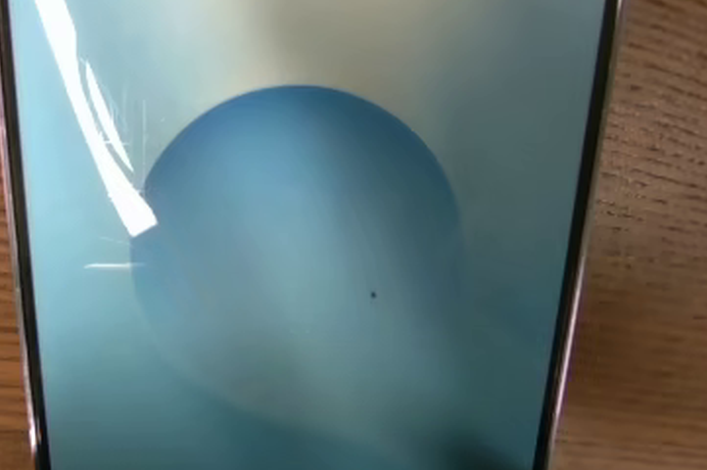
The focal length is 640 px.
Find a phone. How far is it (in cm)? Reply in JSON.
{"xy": [300, 112], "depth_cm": 7.1}
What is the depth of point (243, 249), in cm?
7.4
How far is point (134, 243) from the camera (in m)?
0.074
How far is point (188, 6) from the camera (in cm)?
6.7
